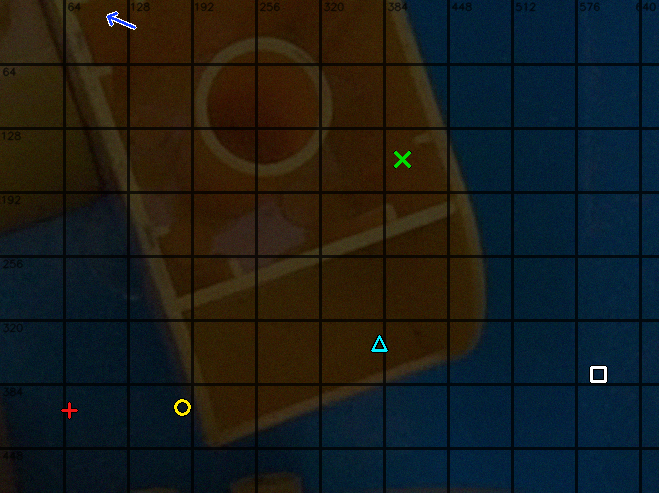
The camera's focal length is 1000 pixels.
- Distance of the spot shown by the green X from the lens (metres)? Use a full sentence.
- The spot shown by the green X appears at a camera distance of 0.113 metres.
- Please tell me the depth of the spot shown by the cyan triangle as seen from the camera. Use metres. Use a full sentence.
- The camera is separated from the spot shown by the cyan triangle by 0.119 metres.
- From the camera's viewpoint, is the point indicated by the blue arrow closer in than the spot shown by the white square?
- Yes.
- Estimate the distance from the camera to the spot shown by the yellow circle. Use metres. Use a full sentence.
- The distance from the camera to the spot shown by the yellow circle comes out to 0.139 metres.
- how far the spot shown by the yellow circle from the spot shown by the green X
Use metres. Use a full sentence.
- The real-world distance between the spot shown by the yellow circle and the spot shown by the green X is approximately 0.051 metres.
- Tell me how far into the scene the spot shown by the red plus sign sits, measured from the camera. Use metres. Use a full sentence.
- Seen from the camera, the spot shown by the red plus sign lies at a depth of 0.136 metres.
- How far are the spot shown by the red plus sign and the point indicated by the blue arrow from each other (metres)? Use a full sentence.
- Going straight from the spot shown by the red plus sign to the point indicated by the blue arrow covers 0.057 metres.
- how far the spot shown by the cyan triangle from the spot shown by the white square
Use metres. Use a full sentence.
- The actual distance between the spot shown by the cyan triangle and the spot shown by the white square is close to 0.045 metres.
